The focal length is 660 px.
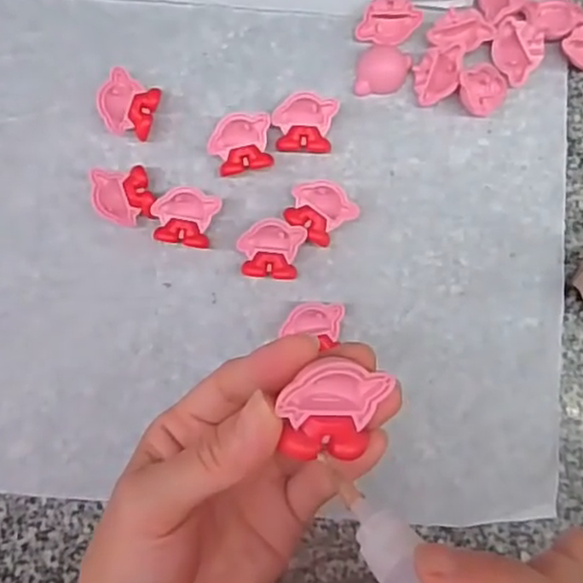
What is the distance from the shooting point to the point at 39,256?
38.8cm

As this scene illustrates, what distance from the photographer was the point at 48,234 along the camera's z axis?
0.391 meters

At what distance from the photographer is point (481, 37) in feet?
1.285

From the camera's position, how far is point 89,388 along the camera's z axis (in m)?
0.381

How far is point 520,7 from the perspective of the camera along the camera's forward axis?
390 mm

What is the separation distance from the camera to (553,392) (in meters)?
0.381

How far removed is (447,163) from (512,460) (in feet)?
0.582

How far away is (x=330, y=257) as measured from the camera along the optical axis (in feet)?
1.279

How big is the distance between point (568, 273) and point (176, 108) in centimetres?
25.3

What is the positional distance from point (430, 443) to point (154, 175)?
0.224 meters

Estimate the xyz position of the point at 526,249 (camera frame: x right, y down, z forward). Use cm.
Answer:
(13.8, -2.5, 39.0)

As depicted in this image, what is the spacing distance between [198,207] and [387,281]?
118mm

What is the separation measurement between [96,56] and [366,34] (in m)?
0.163

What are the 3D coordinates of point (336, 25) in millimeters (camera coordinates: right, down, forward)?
(27, -161, 404)

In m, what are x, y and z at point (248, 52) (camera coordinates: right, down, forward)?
(-0.026, -0.145, 0.403)

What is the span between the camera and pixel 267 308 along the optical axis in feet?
1.267

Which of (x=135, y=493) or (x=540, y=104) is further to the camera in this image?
(x=540, y=104)

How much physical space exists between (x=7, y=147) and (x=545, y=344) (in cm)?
33.8

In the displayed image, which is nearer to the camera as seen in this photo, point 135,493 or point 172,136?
point 135,493

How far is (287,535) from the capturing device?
24.4 centimetres
